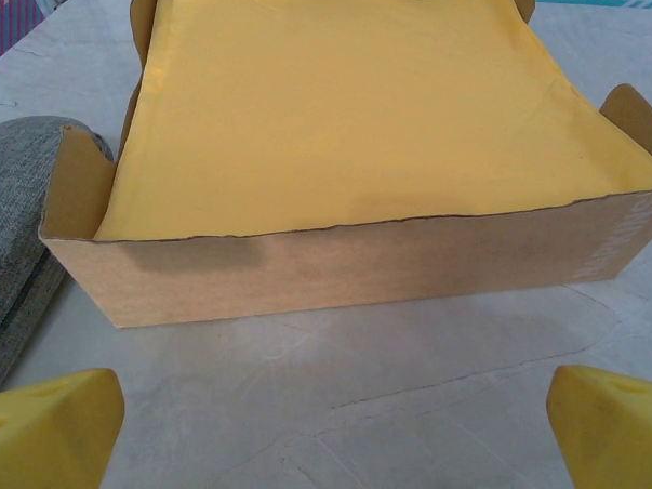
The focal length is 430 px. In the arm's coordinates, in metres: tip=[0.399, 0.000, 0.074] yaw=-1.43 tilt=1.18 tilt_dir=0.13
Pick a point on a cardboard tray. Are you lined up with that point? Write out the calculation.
Cardboard tray: at (196, 278)
Where the gripper would land if it went straight down: (327, 457)
Error right in the picture ≈ -0.042 m
Error up in the picture ≈ 0.042 m
Picture right, in the arm's axes = (cos(yaw), sin(yaw)) = (cos(-1.43), sin(-1.43)) = (0.140, -0.990)
Picture up, in the arm's axes = (-sin(yaw), cos(yaw)) = (0.990, 0.140)
Move = error right × picture right + error up × picture up = -0.042 × (0.140, -0.990) + 0.042 × (0.990, 0.140) = (0.036, 0.047) m
New position = tip + move = (0.399, 0.000) + (0.036, 0.047) = (0.435, 0.047) m
Length of the move = √(0.036² + 0.047²) = 0.059 m
Lined up (within 0.02 m)? 0.059 ≥ 0.02, so no
